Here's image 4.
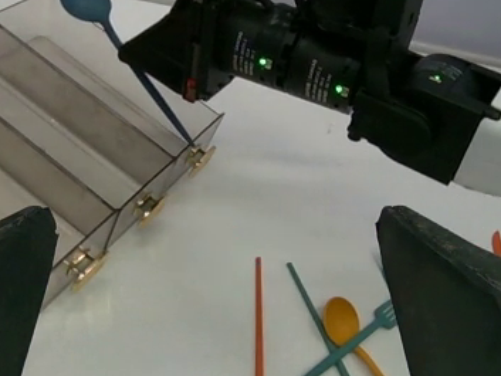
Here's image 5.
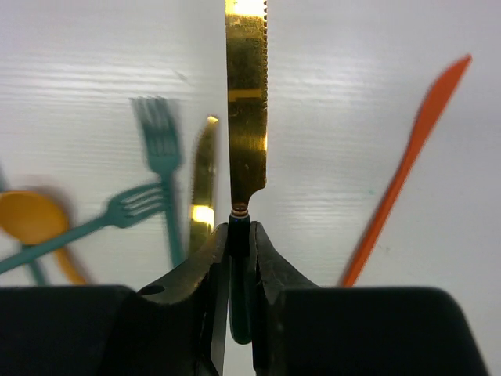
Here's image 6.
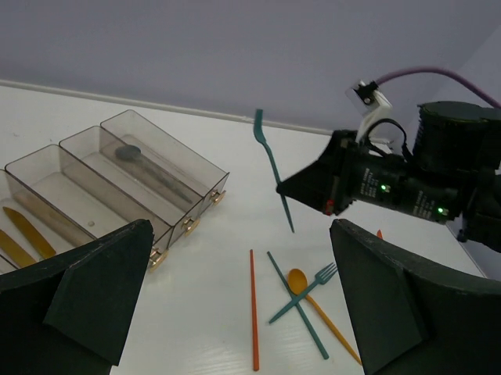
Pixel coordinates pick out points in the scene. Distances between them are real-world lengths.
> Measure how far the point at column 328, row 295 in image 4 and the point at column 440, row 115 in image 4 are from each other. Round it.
25 cm.
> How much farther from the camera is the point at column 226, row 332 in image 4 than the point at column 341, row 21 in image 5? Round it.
29 cm.
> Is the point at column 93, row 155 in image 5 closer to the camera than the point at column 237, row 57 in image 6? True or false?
True.
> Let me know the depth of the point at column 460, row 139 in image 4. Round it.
34 cm.
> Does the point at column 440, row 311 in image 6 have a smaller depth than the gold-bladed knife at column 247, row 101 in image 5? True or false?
True.
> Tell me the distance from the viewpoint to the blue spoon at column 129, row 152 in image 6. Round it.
52 cm.
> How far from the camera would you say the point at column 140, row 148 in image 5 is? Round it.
20 cm.
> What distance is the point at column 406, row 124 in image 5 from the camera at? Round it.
20 cm.
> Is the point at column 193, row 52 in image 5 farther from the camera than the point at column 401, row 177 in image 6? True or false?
False.
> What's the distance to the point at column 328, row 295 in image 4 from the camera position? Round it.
53 cm.
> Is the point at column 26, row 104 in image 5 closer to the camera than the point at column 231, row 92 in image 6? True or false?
True.
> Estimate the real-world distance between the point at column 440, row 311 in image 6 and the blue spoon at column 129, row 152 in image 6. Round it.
52 cm.
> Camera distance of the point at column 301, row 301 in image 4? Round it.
52 cm.
